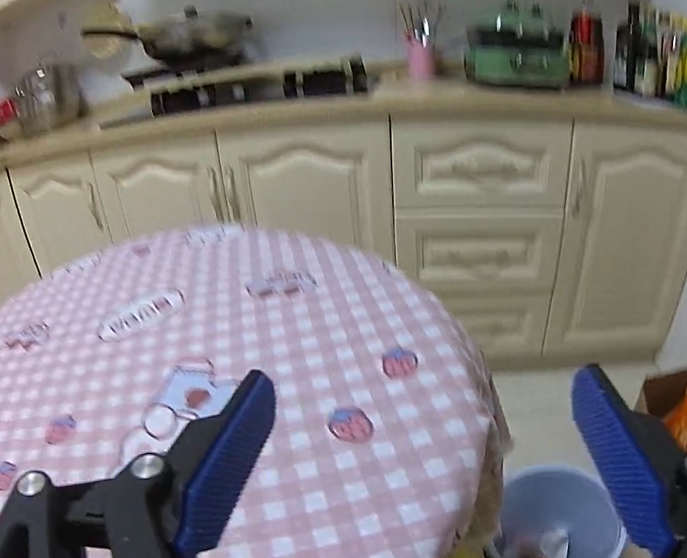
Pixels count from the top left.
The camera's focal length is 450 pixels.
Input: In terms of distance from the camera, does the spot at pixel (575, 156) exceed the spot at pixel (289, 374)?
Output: Yes
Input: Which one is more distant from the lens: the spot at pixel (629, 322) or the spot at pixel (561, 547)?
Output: The spot at pixel (629, 322)
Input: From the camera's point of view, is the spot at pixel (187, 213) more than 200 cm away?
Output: No
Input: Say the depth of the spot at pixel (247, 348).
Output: Approximately 36.1 cm
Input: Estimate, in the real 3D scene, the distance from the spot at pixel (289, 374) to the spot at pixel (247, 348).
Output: Approximately 5.2 cm
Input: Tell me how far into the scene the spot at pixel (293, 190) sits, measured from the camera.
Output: Approximately 102.1 cm
